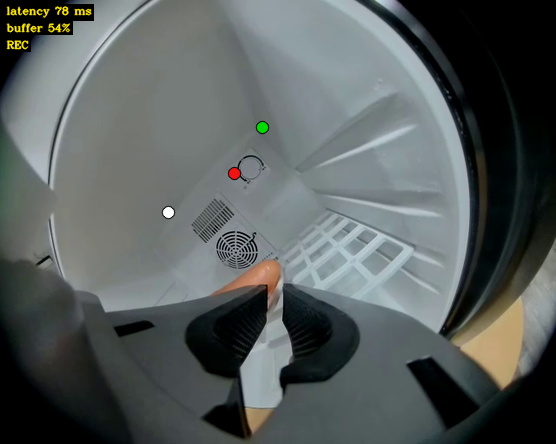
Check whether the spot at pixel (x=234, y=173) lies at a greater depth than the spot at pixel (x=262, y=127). Yes.
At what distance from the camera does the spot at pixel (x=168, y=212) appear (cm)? 20.6
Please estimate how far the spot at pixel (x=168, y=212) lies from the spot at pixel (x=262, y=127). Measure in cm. 22.3
